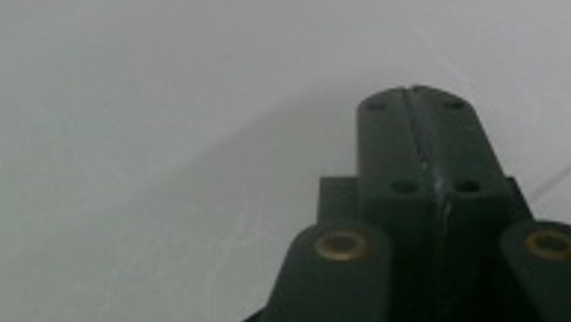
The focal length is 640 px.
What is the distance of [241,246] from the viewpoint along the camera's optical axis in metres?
0.11

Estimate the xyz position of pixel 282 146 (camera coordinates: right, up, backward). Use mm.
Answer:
(0, 3, -118)

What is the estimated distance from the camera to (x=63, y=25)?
130 millimetres

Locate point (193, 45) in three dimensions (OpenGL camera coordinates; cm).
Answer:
(-1.8, 2.3, -12.6)

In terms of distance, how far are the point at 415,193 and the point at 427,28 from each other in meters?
0.06

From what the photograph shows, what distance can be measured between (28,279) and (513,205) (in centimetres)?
8.0

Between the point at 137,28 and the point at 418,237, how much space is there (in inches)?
3.06

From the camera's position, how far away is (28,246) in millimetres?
115

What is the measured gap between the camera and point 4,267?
0.11m

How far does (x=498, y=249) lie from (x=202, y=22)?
0.08 meters

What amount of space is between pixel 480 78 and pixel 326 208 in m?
0.05

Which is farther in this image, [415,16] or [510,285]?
[415,16]

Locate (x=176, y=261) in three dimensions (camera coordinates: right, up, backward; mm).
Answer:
(-18, -17, -112)

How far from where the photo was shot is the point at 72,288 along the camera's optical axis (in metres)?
0.11

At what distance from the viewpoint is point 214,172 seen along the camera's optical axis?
117 mm

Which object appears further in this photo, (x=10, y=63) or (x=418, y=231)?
(x=10, y=63)

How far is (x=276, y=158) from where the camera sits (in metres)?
0.12

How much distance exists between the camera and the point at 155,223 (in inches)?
4.52

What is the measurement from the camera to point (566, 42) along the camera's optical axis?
118 millimetres

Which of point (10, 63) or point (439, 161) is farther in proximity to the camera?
point (10, 63)

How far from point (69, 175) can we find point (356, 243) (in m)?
0.07
